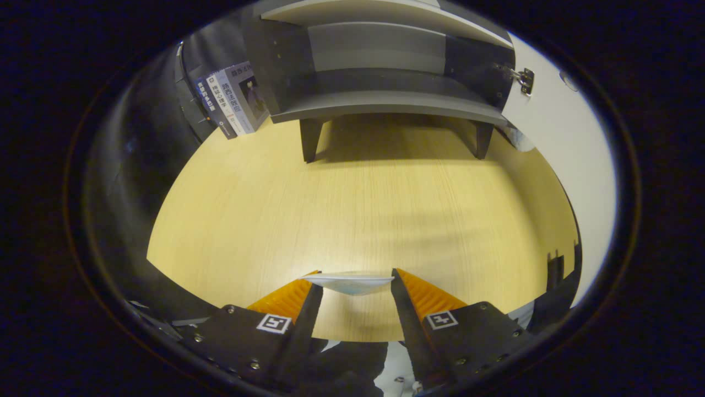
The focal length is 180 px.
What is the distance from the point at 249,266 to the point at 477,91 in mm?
532

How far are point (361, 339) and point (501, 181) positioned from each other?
0.357 metres

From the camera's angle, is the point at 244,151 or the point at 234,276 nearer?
the point at 234,276

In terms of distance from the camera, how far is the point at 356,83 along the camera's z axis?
0.229m

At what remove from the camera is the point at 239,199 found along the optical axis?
267 millimetres

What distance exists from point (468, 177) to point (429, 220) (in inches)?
4.64

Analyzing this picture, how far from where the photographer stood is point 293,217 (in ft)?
0.796

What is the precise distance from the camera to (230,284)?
0.632 feet

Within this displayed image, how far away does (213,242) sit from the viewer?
227mm

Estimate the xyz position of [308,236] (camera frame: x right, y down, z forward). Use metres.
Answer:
(-0.063, 0.046, 0.227)

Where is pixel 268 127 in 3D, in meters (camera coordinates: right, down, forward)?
(-0.215, -0.218, 0.365)

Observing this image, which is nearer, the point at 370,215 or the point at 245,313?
the point at 245,313

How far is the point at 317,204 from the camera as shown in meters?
0.250

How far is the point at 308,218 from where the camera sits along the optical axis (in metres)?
0.241

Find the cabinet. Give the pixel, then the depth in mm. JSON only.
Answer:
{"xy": [386, 82], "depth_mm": 229}

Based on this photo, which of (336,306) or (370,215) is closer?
(336,306)

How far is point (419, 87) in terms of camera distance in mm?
216

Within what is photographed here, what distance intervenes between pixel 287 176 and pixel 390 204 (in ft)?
0.570
